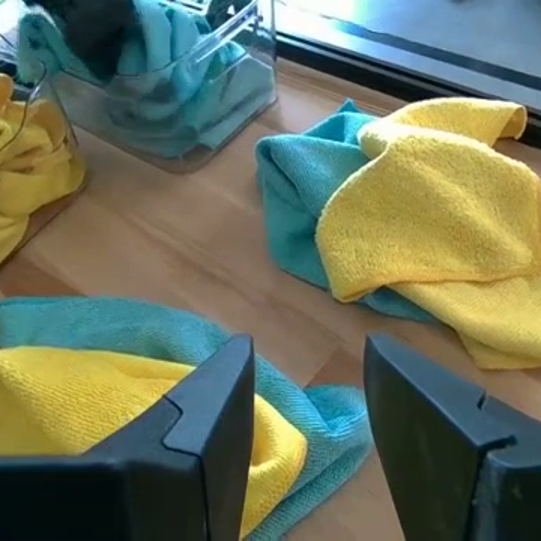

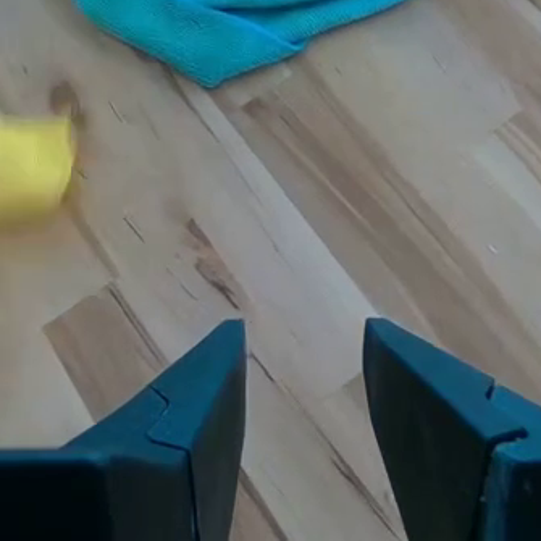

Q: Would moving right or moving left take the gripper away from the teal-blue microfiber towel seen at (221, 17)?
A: right
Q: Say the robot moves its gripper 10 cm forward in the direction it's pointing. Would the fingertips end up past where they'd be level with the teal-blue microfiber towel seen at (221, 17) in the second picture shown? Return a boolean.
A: False
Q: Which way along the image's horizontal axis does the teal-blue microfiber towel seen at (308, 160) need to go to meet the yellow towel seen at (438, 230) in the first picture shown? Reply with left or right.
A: right
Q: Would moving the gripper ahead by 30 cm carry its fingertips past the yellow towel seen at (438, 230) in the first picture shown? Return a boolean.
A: True
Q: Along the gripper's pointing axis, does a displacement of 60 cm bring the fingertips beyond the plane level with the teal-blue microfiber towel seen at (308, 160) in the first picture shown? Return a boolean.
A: True
